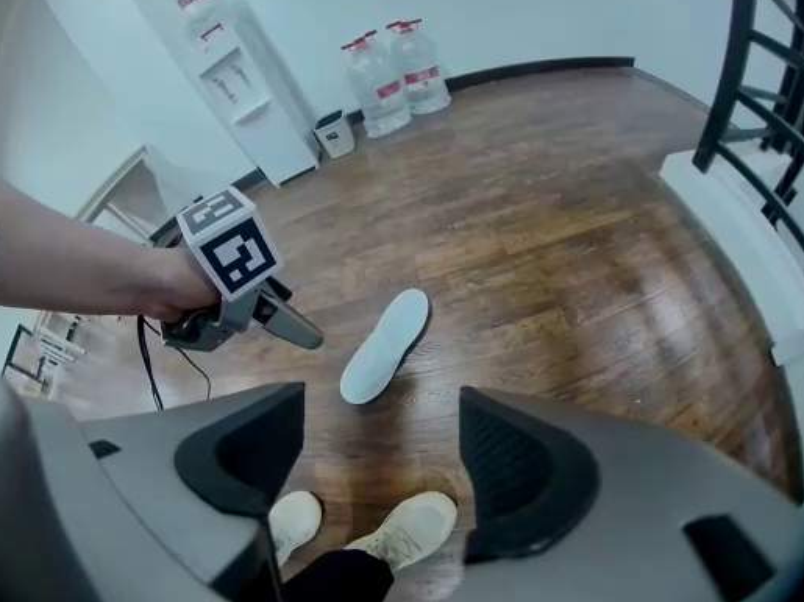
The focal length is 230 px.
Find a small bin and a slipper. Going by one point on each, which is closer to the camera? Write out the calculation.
Small bin: pixel (333, 130), depth ~ 116.9 cm
Slipper: pixel (370, 368), depth ~ 55.5 cm
Compare the depths: 55.5 < 116.9
Closer to the camera: slipper
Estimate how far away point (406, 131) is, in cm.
120.6
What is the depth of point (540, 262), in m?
0.567
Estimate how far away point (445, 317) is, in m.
0.581
